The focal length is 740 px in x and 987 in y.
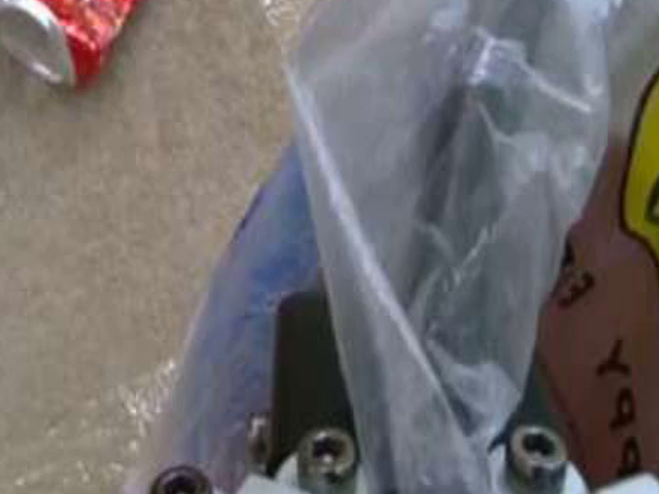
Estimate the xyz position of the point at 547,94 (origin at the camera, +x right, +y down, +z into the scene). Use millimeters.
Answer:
(31, -16, 105)

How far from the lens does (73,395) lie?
15.36 inches

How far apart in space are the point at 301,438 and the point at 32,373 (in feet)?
1.064

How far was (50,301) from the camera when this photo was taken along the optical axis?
40.0cm

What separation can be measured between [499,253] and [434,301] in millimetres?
10

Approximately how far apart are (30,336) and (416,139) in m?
0.337

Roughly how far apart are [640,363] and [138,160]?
306 mm

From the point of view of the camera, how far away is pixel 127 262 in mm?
421

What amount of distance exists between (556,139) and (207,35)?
401 millimetres

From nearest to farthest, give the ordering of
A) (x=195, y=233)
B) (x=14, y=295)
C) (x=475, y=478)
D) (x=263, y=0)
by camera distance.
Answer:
1. (x=475, y=478)
2. (x=14, y=295)
3. (x=195, y=233)
4. (x=263, y=0)

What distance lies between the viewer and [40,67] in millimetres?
427

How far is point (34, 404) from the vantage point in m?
0.383

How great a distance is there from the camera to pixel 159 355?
41.2 cm

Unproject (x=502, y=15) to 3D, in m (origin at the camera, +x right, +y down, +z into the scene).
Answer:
(0.024, -0.025, 0.106)

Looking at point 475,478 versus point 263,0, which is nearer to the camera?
point 475,478

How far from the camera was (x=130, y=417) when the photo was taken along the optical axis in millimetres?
398

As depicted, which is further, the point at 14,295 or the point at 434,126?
the point at 14,295

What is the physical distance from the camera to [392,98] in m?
0.107

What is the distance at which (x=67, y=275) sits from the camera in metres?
0.408

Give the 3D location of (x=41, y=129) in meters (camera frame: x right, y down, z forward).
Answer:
(-0.168, -0.051, 0.427)

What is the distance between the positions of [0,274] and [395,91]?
346mm

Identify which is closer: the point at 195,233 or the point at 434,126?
the point at 434,126

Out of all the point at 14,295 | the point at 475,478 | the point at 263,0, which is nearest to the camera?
the point at 475,478
